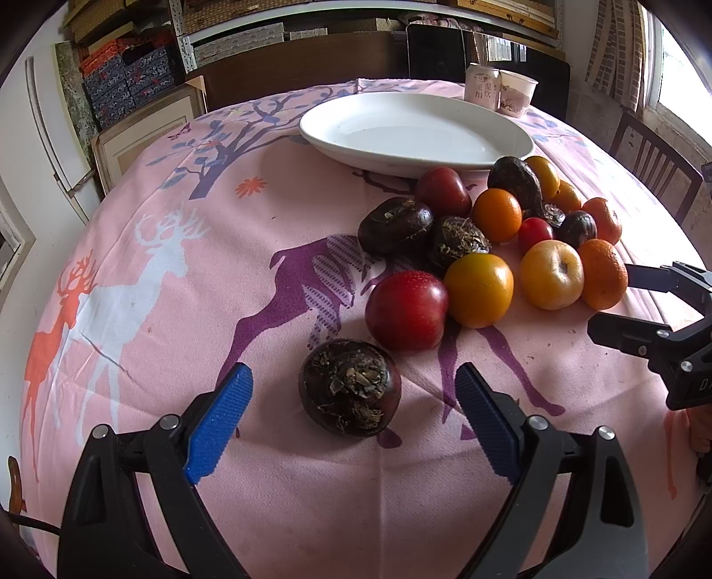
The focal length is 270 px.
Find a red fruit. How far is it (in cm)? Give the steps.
Pixel: (406, 308)
Edges: (365, 311), (447, 311)
Span in the image = 447 - 365 = 82 px
True span ≈ 3.6 cm
Depth = focal length × true span / span in the image = 270 × 3.6 / 82 = 11.9 cm
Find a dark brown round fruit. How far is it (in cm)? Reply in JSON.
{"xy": [349, 381], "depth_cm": 9.9}
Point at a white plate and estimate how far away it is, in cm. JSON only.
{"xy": [391, 133], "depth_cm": 27.7}
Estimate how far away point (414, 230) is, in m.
0.150
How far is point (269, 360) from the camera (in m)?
0.134
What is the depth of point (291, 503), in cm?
9.1
